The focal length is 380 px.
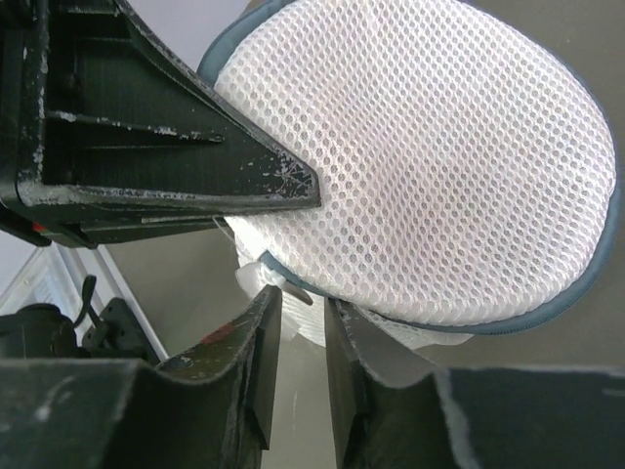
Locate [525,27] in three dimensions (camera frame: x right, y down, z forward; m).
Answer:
(0.172, -0.169, 0.305)

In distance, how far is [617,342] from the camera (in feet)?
0.715

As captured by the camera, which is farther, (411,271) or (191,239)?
(191,239)

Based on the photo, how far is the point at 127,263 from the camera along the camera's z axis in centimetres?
45.3

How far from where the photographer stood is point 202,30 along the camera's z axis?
1.727ft

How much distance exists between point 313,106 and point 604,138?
136 mm

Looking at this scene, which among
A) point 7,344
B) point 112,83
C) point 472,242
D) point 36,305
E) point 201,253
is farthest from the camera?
point 201,253

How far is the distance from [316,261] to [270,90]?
6.2cm

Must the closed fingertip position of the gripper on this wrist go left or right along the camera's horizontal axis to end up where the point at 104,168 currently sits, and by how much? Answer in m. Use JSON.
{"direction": "left", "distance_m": 0.057}

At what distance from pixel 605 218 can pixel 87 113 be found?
20.3 cm

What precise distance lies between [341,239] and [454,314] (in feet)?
0.159

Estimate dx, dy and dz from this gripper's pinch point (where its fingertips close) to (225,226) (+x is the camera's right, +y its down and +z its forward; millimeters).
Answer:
(-27, -24, -15)

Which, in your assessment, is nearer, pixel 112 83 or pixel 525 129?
pixel 112 83

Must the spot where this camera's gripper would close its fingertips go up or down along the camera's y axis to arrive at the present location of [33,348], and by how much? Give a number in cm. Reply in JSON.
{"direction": "down", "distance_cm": 6.0}

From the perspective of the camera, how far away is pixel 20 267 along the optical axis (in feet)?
1.840

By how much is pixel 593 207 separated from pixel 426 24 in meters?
0.106

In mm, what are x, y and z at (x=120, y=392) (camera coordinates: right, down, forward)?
(-16, 13, 32)

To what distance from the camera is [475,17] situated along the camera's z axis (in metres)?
0.174

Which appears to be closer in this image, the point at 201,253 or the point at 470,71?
the point at 470,71

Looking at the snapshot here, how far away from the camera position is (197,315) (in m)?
0.376

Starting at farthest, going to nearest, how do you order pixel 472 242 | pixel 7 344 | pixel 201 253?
1. pixel 201 253
2. pixel 7 344
3. pixel 472 242

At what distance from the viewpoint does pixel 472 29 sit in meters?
0.173

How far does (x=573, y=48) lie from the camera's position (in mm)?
281

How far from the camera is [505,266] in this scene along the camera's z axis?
0.149 meters

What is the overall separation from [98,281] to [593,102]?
0.503m

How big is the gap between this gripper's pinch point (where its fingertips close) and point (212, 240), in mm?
269

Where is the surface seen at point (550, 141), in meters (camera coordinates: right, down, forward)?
(0.106, -0.043, 0.168)
